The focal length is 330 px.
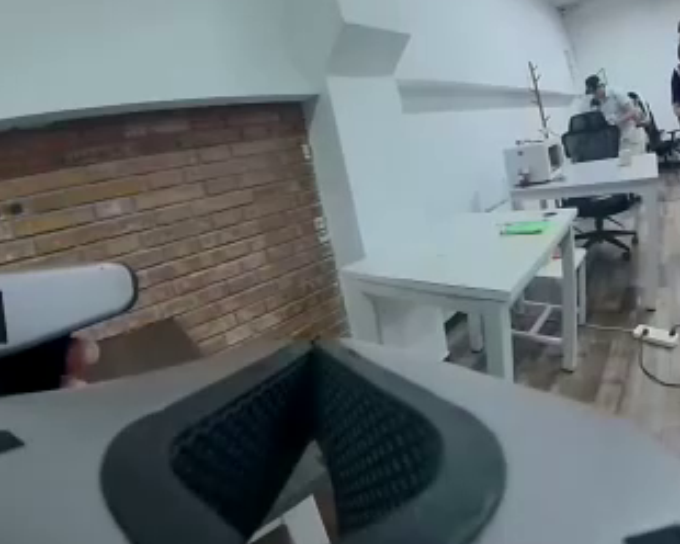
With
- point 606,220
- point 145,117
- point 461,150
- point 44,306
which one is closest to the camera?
point 44,306

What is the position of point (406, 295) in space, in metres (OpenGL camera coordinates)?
(0.188, -0.068, -0.960)

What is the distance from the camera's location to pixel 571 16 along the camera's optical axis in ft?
11.521

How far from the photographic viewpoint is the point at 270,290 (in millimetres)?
1215

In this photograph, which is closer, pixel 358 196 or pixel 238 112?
pixel 238 112

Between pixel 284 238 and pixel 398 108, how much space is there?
0.730 meters

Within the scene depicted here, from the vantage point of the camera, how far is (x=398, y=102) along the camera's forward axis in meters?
1.282

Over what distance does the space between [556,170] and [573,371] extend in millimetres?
1246

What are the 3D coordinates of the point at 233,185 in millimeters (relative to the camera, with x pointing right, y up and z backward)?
(-364, 284, -1068)

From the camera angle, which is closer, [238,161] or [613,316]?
[238,161]

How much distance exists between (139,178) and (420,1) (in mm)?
1755

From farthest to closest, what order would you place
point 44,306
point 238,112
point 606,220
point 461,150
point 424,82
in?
point 606,220 > point 461,150 > point 424,82 > point 238,112 > point 44,306

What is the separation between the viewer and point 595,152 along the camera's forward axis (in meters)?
2.260

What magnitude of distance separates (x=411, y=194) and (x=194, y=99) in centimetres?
93.1

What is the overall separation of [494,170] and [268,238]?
1899 mm

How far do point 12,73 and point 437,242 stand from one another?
4.625ft

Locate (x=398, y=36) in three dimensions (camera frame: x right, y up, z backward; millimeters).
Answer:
(247, 901, -1071)

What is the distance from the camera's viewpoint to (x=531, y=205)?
1.925 metres

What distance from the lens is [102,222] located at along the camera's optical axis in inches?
32.32

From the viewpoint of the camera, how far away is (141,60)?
0.693 m

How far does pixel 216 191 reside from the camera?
1.032 meters

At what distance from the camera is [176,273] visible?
98.7cm

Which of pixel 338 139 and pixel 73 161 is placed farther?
pixel 338 139
